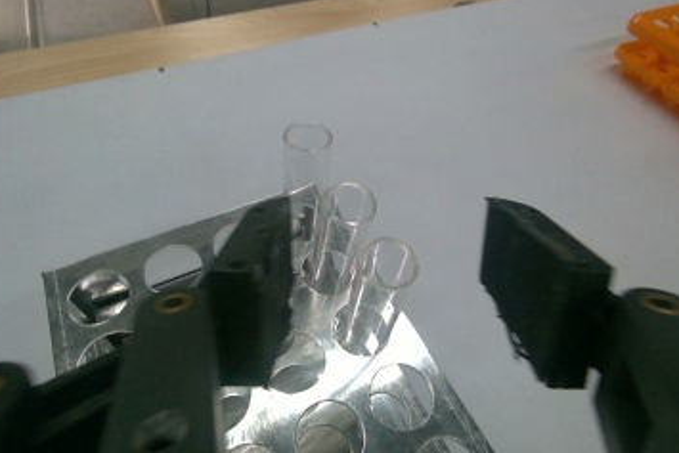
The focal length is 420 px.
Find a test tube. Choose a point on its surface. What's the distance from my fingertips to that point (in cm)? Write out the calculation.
Where the fingertips would meet: at (384, 247), depth ≈ 11.2 cm
Test tube: at (381, 293), depth ≈ 13.8 cm
Ahead = object depth - fingertip depth = 13.8 - 11.2 = 2.6 cm
Right of the fingertips ≈ 0.2 cm
Down from the fingertips ≈ 1.7 cm
Total distance = √(ahead² + right² + down²) = √(2.6² + 0.2² + 1.7²) = 3.1 cm
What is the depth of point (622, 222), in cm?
26.5
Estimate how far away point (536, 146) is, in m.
0.304
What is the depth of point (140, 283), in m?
0.134
